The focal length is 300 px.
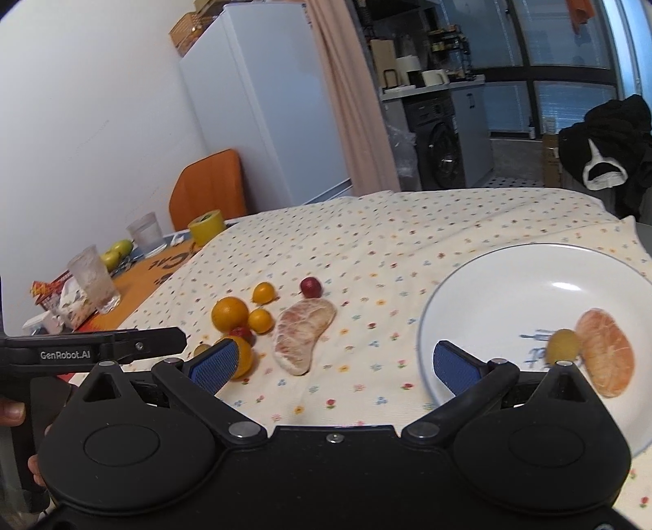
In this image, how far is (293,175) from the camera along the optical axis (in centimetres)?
109.0

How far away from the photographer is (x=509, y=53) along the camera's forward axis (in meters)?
1.755

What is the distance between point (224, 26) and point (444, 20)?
2.274 metres

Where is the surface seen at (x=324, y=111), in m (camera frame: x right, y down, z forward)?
(-0.046, -0.640, 1.122)

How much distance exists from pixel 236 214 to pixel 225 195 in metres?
0.106

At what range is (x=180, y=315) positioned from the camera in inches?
14.49

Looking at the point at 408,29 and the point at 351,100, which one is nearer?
the point at 351,100

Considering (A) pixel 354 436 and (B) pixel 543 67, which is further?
(B) pixel 543 67

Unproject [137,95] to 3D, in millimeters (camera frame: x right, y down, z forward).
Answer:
(-923, -810, 1020)

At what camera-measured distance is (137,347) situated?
16.2 cm

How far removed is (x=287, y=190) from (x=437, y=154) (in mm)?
1075

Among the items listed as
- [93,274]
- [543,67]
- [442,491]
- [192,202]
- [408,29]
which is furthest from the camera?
[408,29]

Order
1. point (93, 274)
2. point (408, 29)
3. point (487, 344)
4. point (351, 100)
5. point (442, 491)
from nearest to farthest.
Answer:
point (442, 491)
point (487, 344)
point (93, 274)
point (351, 100)
point (408, 29)

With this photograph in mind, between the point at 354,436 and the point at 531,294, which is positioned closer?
the point at 354,436

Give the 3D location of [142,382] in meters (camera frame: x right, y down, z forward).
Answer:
(-0.057, 0.033, 0.073)

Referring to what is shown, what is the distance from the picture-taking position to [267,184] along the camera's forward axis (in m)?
1.130

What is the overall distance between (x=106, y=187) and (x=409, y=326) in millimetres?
1394

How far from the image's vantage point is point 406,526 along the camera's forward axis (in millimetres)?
33

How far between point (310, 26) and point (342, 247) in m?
1.141

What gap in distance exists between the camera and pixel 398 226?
421 millimetres

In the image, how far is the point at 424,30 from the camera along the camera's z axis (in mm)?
2019

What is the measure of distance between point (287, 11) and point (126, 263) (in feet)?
3.644

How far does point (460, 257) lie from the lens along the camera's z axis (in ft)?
1.047
